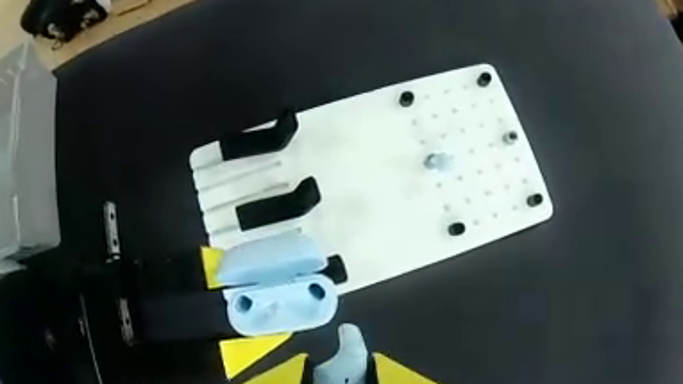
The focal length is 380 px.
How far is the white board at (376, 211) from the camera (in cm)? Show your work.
True size ≈ 15.7 cm
Edge pixels: (340, 101), (398, 274)
Apparent size = √((398 - 340)² + (274 - 101)²) = 182 px
Depth = focal length · true size / apparent size = 380 · 15.7 / 182 = 32.8 cm
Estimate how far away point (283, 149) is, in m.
0.32
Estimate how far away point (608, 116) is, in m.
0.33
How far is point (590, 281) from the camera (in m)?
0.31
